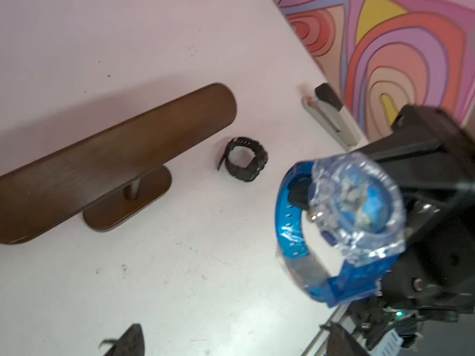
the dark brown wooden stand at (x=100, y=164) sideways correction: left by 10.9 centimetres
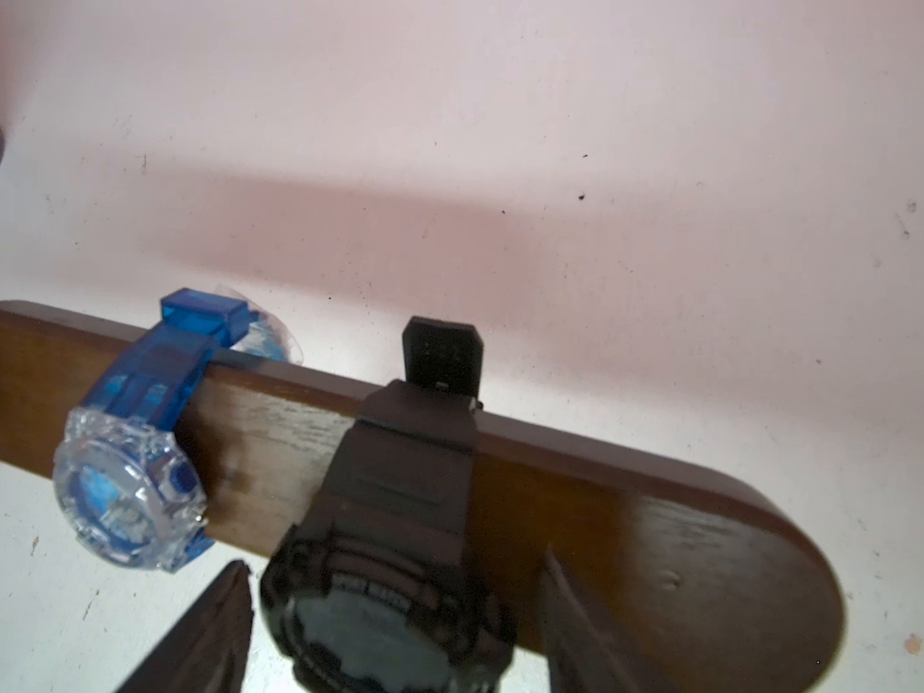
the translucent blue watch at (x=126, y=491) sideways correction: left by 6.3 centimetres
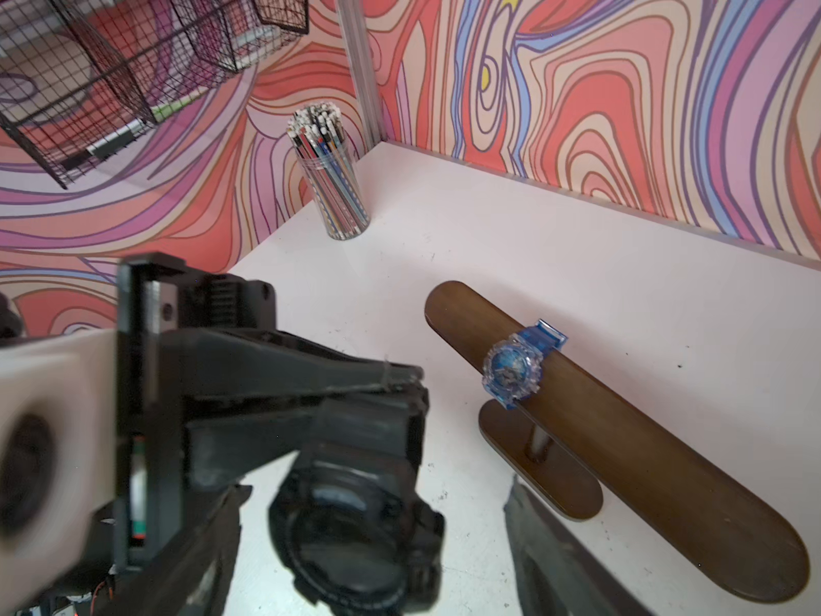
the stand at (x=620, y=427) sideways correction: right by 14.9 centimetres
